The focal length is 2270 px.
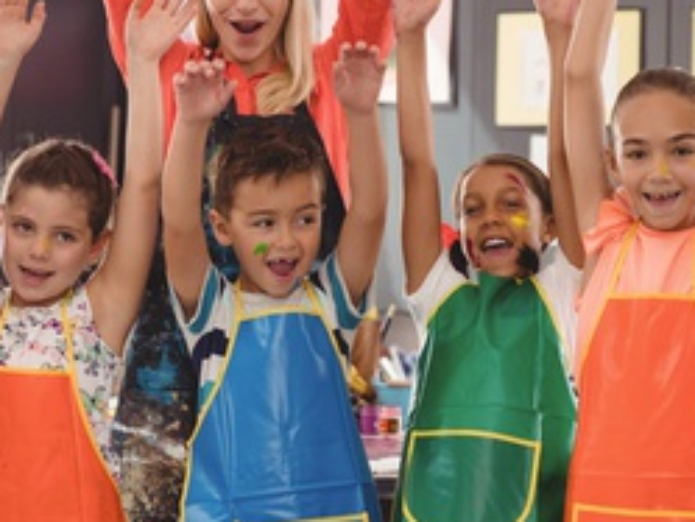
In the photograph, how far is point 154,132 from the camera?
284 cm

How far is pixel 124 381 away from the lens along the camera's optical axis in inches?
117

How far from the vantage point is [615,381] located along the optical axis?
285 cm

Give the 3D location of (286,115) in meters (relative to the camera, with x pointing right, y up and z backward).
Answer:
(-0.08, 0.19, -2.96)

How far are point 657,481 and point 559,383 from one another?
0.69ft

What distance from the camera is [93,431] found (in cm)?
290

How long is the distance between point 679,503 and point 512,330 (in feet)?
1.04

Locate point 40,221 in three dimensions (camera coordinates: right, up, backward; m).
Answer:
(-0.39, 0.05, -2.92)

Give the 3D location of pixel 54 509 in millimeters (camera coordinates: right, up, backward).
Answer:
(-369, -312, -2874)

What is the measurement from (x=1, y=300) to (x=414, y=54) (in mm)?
625

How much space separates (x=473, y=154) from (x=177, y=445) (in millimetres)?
3493

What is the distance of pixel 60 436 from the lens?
9.47ft

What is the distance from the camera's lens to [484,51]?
6282mm

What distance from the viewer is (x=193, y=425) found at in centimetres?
295

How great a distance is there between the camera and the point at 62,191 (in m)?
2.93

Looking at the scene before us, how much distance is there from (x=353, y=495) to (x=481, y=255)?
38 cm

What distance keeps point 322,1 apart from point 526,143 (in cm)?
80

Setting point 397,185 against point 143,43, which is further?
point 397,185

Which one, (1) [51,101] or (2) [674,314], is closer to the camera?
(2) [674,314]

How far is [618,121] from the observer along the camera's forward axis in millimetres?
2949

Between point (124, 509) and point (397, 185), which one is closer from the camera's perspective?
point (124, 509)
